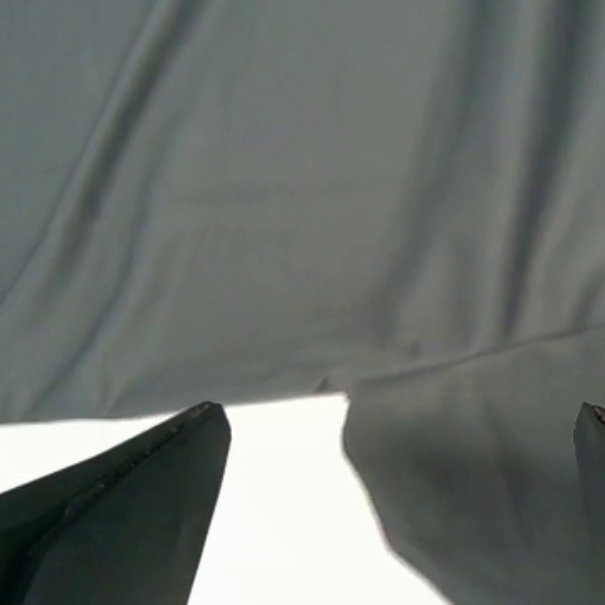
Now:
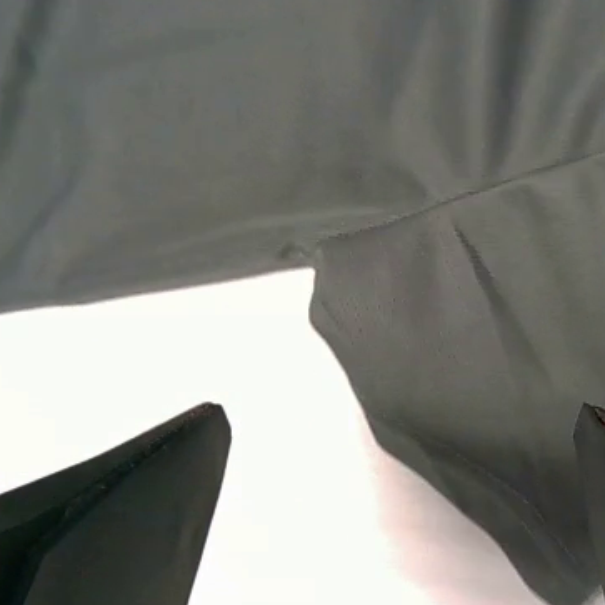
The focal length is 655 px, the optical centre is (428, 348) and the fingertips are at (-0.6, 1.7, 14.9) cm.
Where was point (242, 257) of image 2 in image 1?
[281, 389]
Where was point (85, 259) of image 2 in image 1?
[137, 381]
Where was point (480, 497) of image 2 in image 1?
[477, 601]
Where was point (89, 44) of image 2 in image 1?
[151, 194]
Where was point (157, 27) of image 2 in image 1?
[214, 184]
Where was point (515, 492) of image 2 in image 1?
[508, 597]
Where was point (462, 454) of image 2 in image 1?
[464, 562]
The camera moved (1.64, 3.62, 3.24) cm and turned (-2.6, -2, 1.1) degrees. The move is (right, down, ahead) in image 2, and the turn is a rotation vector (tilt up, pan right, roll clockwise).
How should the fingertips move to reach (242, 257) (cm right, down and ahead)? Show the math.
Match in image 1: (281, 389)
Lens distortion: small
Corrected for the turn = (281, 389) rotated by (2.6, 2, -1.1) degrees = (306, 362)
Parallax in y = 362 - 257 = 105 px
Pixels from centre = 362 - 348 = 14 px
Depth = (focal length · move down - pixels from centre · move ahead) / parallax = (655 · 3.62 - 14 · 3.24) / 105 = (2371.1 - 45.36) / 105 = 2325.74 / 105 = 22.1 cm
Right of the camera = (x - centre x) · depth / focal length = (242 - 428) · 22.1 / 655 = -6.3 cm
Down from the camera = (y - centre y) · depth / focal length = (257 - 348) · 22.1 / 655 = -3.1 cm
From the fingertips = (right, down, depth) - fingertips = (-6.3, -3.1, 22.1) - (-0.6, 1.7, 14.9) = (-5.7, -4.8, 7.2) cm
Between the fingers? no
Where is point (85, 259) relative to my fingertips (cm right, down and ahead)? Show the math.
Match in image 1: (137, 381)
Lens distortion: small
Corrected for the turn = (137, 381) rotated by (2.6, 2, -1.1) degrees = (165, 356)
Parallax in y = 356 - 259 = 97 px
Pixels from centre = 356 - 348 = 8 px
Depth = (focal length · move down - pixels from centre · move ahead) / parallax = (655 · 3.62 - 8 · 3.24) / 97 = (2371.1 - 25.92) / 97 = 2345.18 / 97 = 24.2 cm
Right of the camera ≈ -12.9 cm
Down from the camera ≈ -3.3 cm
From the fingertips = (right, down, depth) - fingertips = (-12.9, -3.3, 24.2) - (-0.6, 1.7, 14.9) = (-12.3, -5.0, 9.3) cm
Between the fingers? no
